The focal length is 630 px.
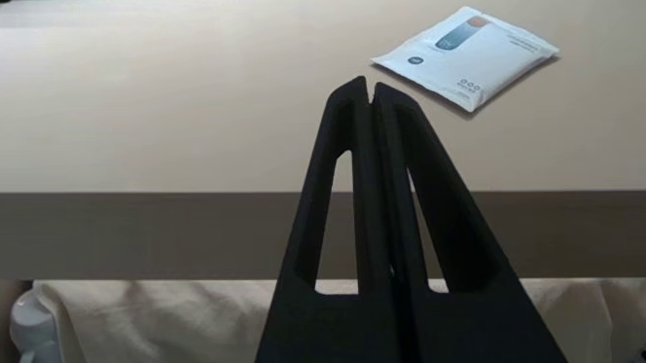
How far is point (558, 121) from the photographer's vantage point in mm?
455

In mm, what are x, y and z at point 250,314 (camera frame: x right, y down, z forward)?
(-83, 150, 731)

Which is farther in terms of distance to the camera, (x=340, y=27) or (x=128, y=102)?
(x=340, y=27)

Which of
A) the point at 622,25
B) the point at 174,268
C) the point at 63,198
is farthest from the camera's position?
the point at 622,25

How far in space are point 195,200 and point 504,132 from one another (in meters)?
0.218

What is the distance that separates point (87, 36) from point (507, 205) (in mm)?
383

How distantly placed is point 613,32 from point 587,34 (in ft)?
0.080

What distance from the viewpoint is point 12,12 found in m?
0.584

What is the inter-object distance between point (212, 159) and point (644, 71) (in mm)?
345

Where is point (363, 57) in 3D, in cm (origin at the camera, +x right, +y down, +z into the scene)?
(3.2, -10.2, 51.6)

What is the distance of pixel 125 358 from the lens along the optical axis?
0.744 meters

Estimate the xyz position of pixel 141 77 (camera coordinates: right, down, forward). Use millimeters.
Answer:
(-146, -84, 501)

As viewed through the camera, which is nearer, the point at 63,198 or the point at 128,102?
the point at 63,198

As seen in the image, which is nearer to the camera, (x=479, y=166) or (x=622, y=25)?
(x=479, y=166)

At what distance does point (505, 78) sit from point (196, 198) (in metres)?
0.250

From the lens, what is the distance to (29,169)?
0.423m

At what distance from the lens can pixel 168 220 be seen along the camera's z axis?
422 millimetres

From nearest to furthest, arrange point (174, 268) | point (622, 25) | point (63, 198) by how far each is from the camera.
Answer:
point (63, 198) < point (174, 268) < point (622, 25)

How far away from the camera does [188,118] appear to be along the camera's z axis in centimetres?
46.2

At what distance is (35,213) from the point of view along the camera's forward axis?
0.420m

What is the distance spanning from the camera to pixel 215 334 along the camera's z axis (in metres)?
0.738

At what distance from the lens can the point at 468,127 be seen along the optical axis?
0.450 meters

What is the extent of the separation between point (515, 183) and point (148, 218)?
0.240 m
